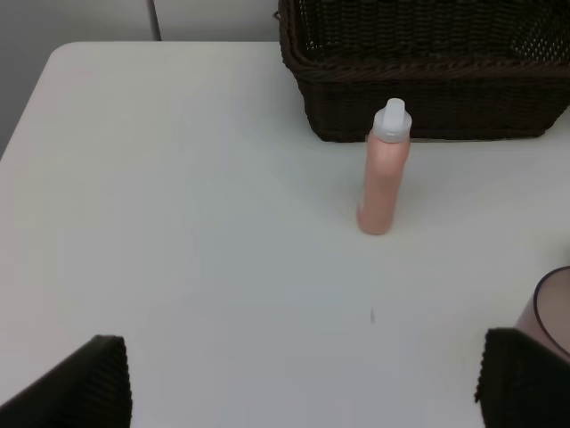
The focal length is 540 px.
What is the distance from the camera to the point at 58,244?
18.05 inches

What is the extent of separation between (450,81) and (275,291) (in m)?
0.234

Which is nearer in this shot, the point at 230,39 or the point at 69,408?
the point at 69,408

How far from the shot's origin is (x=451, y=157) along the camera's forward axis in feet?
1.742

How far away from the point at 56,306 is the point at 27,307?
2.2 centimetres

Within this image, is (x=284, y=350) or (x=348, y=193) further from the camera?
(x=348, y=193)

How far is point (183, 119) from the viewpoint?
567 mm

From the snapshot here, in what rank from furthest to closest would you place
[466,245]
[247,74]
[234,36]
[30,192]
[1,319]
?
[234,36] > [247,74] > [30,192] > [466,245] > [1,319]

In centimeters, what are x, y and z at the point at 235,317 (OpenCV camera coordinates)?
(-4.1, 7.7, 41.3)

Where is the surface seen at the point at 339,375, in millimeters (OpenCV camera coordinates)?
(35, 112, 382)

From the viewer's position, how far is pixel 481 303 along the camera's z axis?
0.422 m

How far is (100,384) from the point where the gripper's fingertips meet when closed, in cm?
4.4

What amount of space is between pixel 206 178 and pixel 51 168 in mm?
148

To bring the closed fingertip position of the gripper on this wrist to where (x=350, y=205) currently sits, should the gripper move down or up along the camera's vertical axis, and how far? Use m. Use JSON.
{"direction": "up", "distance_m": 0.041}

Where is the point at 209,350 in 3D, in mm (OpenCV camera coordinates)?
(-58, 97, 395)

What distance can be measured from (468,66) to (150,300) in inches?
12.77

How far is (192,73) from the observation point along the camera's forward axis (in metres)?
0.618

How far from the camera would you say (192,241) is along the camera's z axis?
46.2cm

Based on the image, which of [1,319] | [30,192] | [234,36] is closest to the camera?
[1,319]

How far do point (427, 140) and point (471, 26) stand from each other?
0.161 m

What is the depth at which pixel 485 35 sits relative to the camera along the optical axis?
2.006 ft

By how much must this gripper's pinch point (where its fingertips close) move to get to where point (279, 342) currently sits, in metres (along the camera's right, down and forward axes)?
(-0.011, 0.063, 0.275)

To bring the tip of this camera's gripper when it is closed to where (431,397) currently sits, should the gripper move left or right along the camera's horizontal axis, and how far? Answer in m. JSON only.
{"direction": "right", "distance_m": 0.094}

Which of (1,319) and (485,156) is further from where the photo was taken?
(485,156)

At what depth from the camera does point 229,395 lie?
373 millimetres

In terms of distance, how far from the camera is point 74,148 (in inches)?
21.10

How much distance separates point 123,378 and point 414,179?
0.428 m
